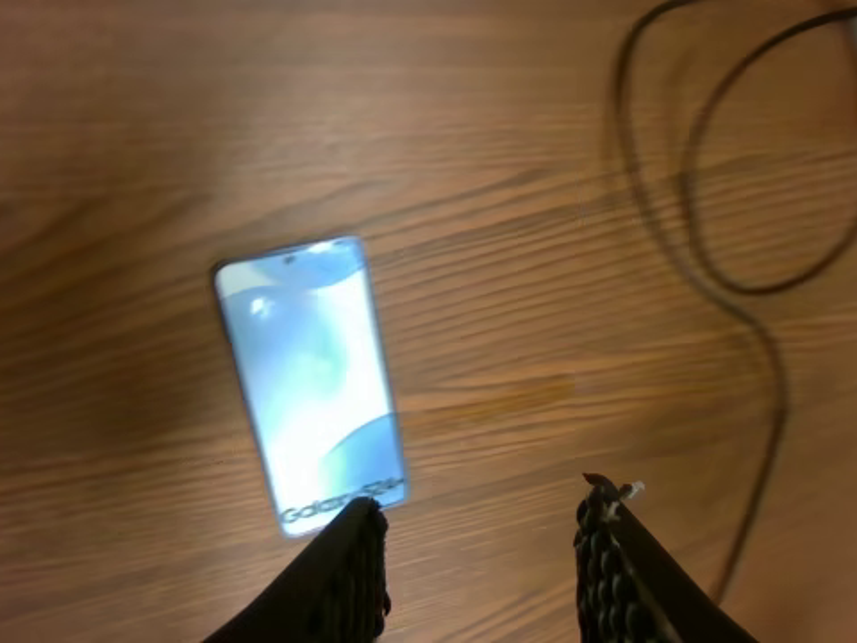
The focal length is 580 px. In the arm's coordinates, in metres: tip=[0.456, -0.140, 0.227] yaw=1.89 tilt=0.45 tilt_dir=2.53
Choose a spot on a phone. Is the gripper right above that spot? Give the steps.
Phone: pixel (295, 300)
Spot straight below the gripper: (302, 308)
Offset right in the image ≈ -0.004 m
Offset up in the image ≈ 0.004 m
Image right, in the arm's axes = (cos(yaw), sin(yaw)) = (cos(1.89), sin(1.89)) = (-0.314, 0.949)
Image up, in the arm's axes = (-sin(yaw), cos(yaw)) = (-0.949, -0.314)
Move = offset right × image right + offset up × image up = -0.004 × (-0.314, 0.949) + 0.004 × (-0.949, -0.314) = (-0.003, -0.005) m
Target = tip + move = (0.456, -0.140) + (-0.003, -0.005) = (0.453, -0.145) m
Length of the move = √((-0.003)² + (-0.005)²) = 0.006 m
Lined up (within 0.02 m)? 0.006 < 0.02, so yes
